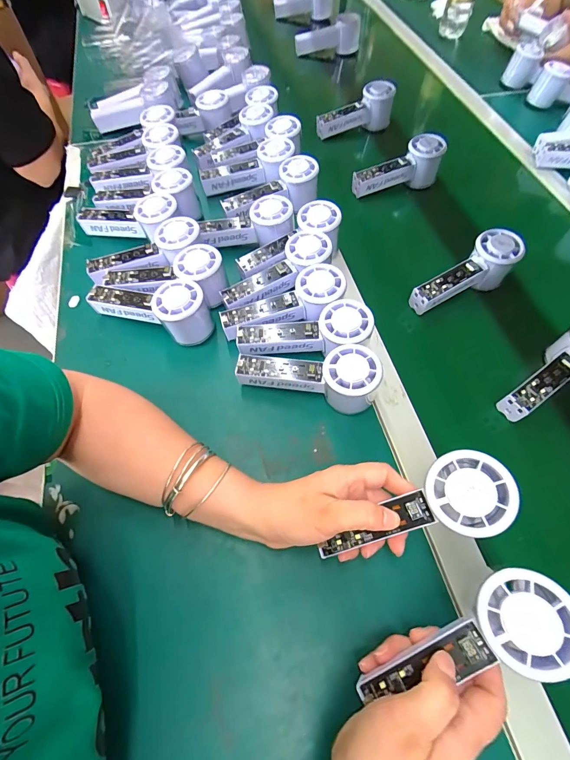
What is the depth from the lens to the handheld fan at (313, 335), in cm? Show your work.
Edges: (239, 353), (373, 316)
Physical size across the line of sight ≈ 15.8 cm
Size in pixels = sqrt((373 - 239)^2 + (353 - 316)^2) = 139 px
Focal length ≈ 340 px
Distance = focal length * physical size / size in pixels = 340 * 15.8 / 139 = 38.6 cm
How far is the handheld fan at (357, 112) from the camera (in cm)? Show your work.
Edges: (316, 116), (392, 104)
Physical size across the line of sight ≈ 14.4 cm
Size in pixels = sqrt((392 - 316)^2 + (116 - 104)^2) = 77 px
Distance = focal length * physical size / size in pixels = 340 * 14.4 / 77 = 63.6 cm
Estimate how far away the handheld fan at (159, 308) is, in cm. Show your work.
Edges: (92, 288), (212, 334)
Physical size across the line of sight ≈ 15.5 cm
Size in pixels = sqrt((212 - 92)^2 + (334 - 288)^2) = 129 px
Distance = focal length * physical size / size in pixels = 340 * 15.5 / 129 = 40.9 cm
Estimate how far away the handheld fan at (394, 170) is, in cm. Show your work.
Edges: (355, 197), (447, 143)
Physical size across the line of sight ≈ 17.4 cm
Size in pixels = sqrt((447 - 355)^2 + (197 - 143)^2) = 107 px
Distance = focal length * physical size / size in pixels = 340 * 17.4 / 107 = 55.3 cm
